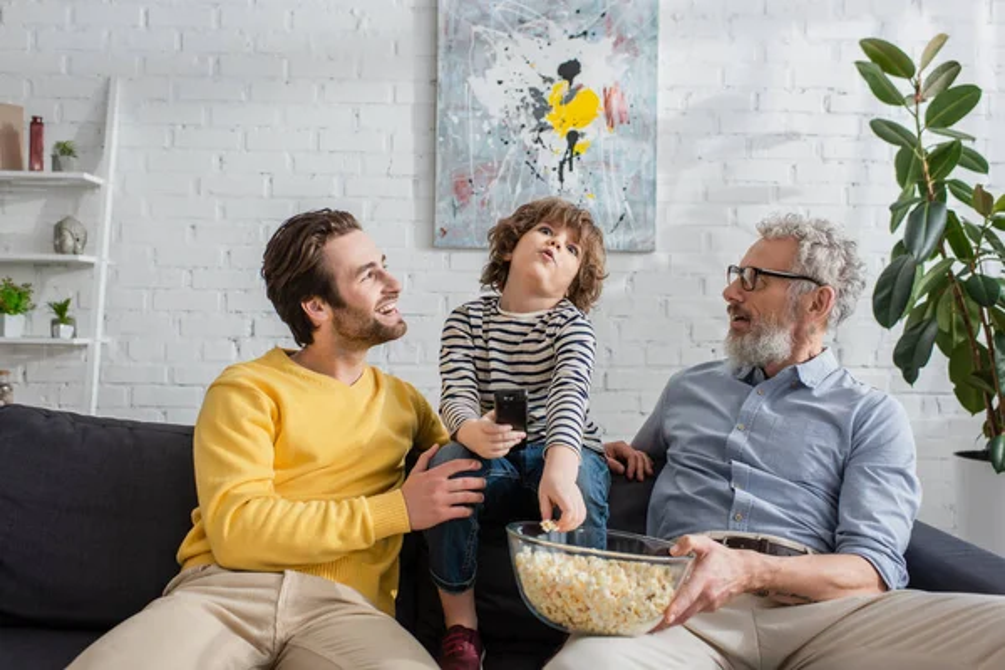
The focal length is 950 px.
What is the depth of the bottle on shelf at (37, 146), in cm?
352.1
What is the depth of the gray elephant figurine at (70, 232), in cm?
352.9
